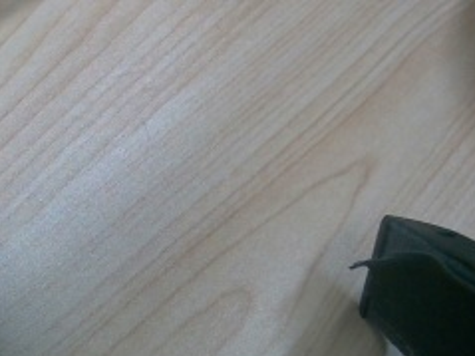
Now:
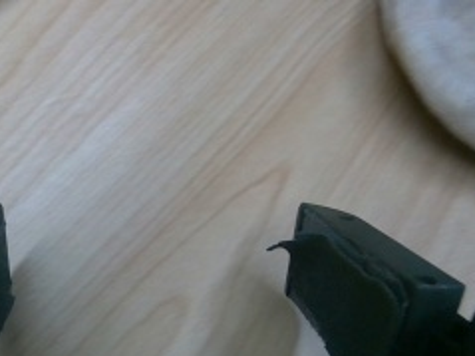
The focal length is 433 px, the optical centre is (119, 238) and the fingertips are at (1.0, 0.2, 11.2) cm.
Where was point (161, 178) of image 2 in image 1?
[234, 160]
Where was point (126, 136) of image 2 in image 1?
[198, 113]
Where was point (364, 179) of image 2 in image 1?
[461, 180]
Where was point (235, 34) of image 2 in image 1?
[323, 15]
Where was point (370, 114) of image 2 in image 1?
[472, 109]
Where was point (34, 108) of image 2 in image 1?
[102, 78]
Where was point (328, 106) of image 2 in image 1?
[424, 97]
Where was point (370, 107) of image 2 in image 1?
[473, 102]
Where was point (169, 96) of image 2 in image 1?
[247, 76]
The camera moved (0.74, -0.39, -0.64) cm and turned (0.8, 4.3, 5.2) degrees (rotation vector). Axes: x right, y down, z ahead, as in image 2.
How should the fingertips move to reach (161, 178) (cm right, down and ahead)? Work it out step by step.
In image 1: (234, 160)
Lens distortion: small
Corrected for the turn = (234, 160) rotated by (-0.8, -4.3, -5.2) degrees = (193, 159)
Disparity in x = 193 - 161 = 32 px
Pixels from centre = 193 - 119 = 74 px
Depth = (focal length · move right - pixels from centre · move ahead) / disparity = (433 · 0.74 - 74 · (-0.64)) / 32 = (320.42 - (-47.36)) / 32 = 367.78 / 32 = 11.5 cm
Right of the camera = (x - centre x) · depth / focal length = (161 - 119) · 11.5 / 433 = 1.1 cm
Down from the camera = (y - centre y) · depth / focal length = (178 - 238) · 11.5 / 433 = -1.6 cm
Offset = (right, down, depth) - fingertips = (1.1, -1.6, 11.5) - (1.0, 0.2, 11.2) = (0.1, -1.8, 0.3) cm
Between the fingers? maybe
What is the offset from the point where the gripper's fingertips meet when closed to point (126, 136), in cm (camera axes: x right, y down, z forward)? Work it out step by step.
In image 1: (198, 113)
Lens distortion: small
Corrected for the turn = (198, 113) rotated by (-0.8, -4.3, -5.2) degrees = (153, 116)
Disparity in x = 153 - 126 = 27 px
Pixels from centre = 153 - 119 = 34 px
Depth = (focal length · move right - pixels from centre · move ahead) / disparity = (433 · 0.74 - 34 · (-0.64)) / 27 = (320.42 - (-21.76)) / 27 = 342.18 / 27 = 12.7 cm
Right of the camera = (x - centre x) · depth / focal length = (126 - 119) · 12.7 / 433 = 0.2 cm
Down from the camera = (y - centre y) · depth / focal length = (136 - 238) · 12.7 / 433 = -3.0 cm
Offset = (right, down, depth) - fingertips = (0.2, -3.0, 12.7) - (1.0, 0.2, 11.2) = (-0.8, -3.2, 1.5) cm
Between the fingers? no
